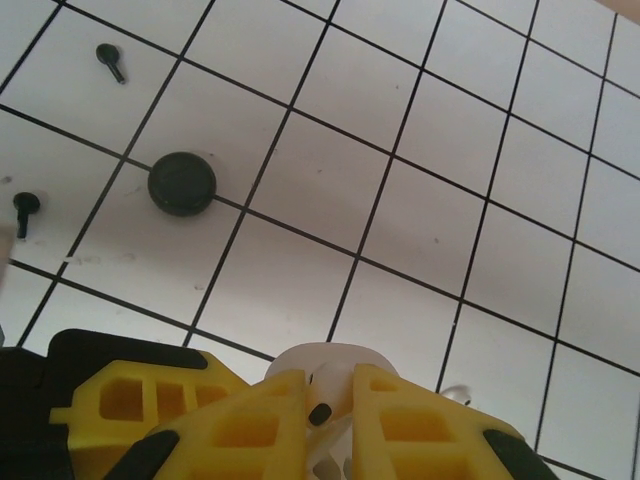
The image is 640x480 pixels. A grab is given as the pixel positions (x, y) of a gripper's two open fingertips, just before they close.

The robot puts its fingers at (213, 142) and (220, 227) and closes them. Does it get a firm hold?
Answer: No

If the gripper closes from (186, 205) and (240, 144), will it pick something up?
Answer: No

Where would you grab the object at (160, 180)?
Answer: [[136, 200], [228, 176]]

